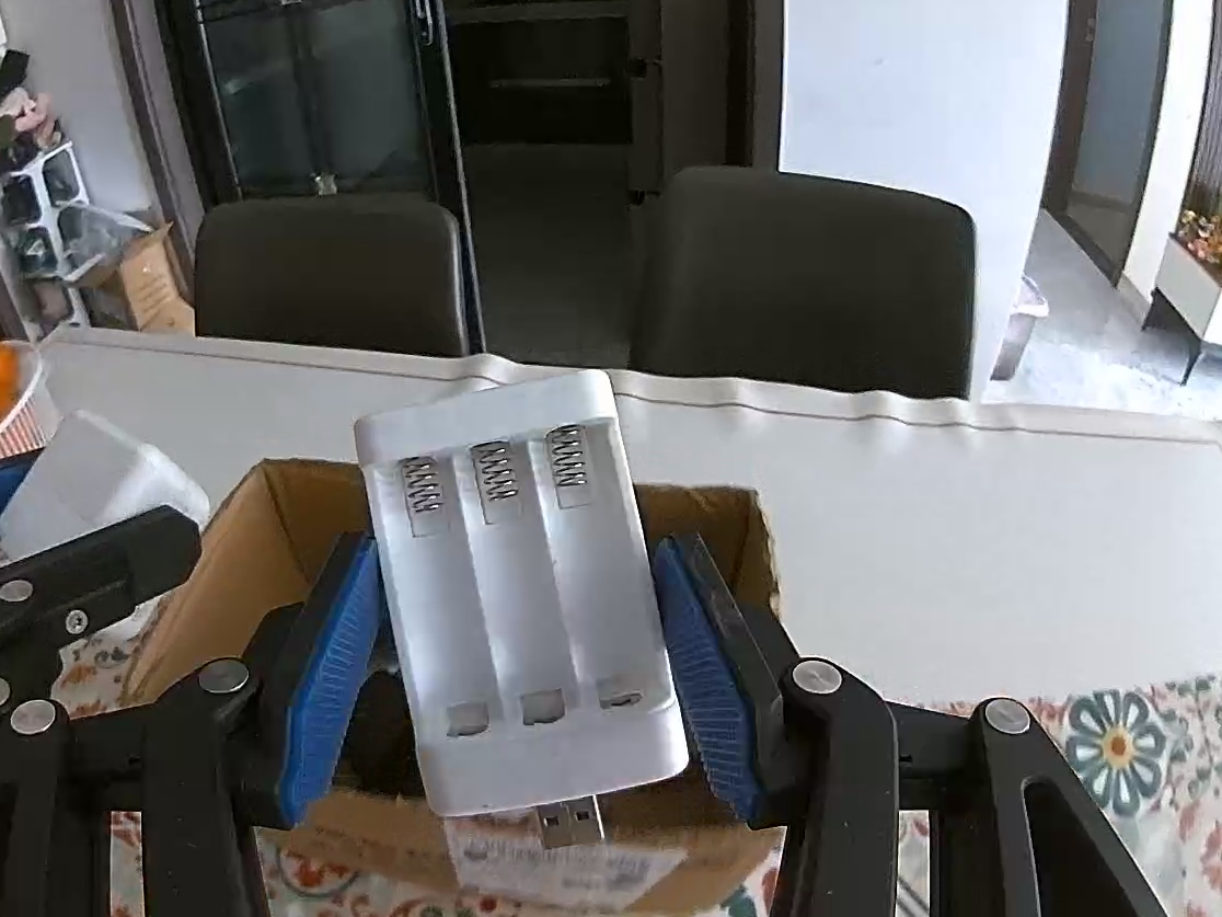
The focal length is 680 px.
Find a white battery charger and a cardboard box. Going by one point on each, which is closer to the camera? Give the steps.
White battery charger: at (520, 596), depth: about 11.2 cm
Cardboard box: at (246, 574), depth: about 29.7 cm
Depths: 11.2 < 29.7
Closer to the camera: white battery charger
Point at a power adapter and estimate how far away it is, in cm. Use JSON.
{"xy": [104, 486], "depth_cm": 12.7}
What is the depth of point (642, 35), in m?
1.386
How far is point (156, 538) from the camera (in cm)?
12.4
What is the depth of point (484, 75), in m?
3.136
